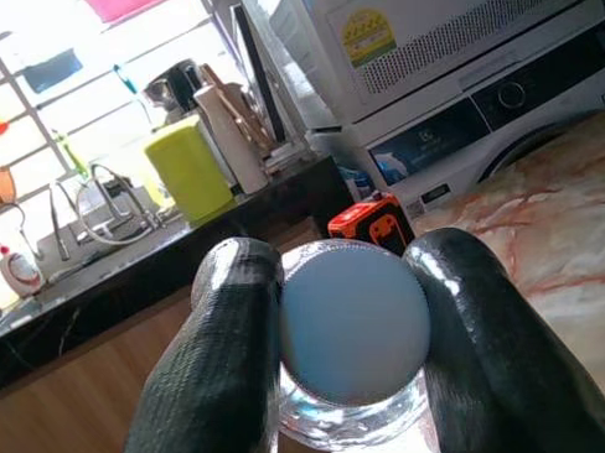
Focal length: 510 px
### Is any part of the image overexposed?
Yes, the window area at upper left.

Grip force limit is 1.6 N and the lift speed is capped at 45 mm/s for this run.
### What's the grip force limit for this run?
The grip force limit is 1.6 N.

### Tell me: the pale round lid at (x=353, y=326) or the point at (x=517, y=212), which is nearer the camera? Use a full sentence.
In the depth comparison of the pale round lid at (x=353, y=326) and the point at (x=517, y=212), the closer one is the pale round lid at (x=353, y=326).

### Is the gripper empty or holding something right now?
Holding something

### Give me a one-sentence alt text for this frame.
Two black gripper fingers hold a clear container with a pale round lid in a tilted view of a kitchen.

